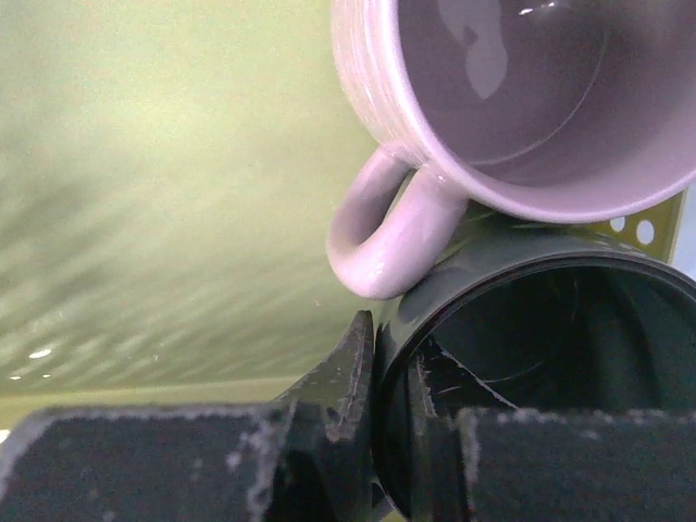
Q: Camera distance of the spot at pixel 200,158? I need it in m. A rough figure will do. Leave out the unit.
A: 0.18
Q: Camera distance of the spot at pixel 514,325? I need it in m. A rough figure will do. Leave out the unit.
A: 0.16
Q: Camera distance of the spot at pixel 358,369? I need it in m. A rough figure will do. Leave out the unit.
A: 0.09
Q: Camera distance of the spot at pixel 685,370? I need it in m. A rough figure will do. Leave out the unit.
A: 0.12
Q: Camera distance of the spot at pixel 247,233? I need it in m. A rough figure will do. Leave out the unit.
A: 0.19
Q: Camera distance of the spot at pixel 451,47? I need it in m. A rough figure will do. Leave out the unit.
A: 0.16
